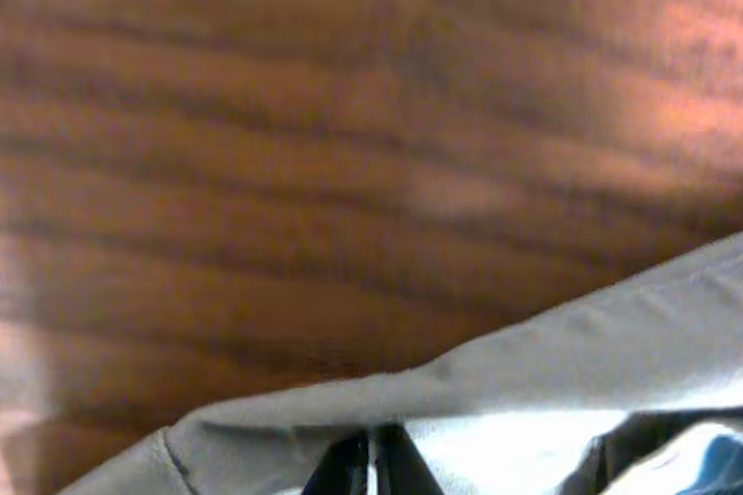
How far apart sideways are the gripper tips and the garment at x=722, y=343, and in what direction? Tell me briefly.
Approximately 0.07 m to the right.
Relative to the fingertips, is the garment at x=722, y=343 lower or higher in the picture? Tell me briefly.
In the picture, the garment at x=722, y=343 appears higher than the fingertips.
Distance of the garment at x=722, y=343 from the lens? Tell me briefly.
Roughly 0.09 m from the viewpoint.
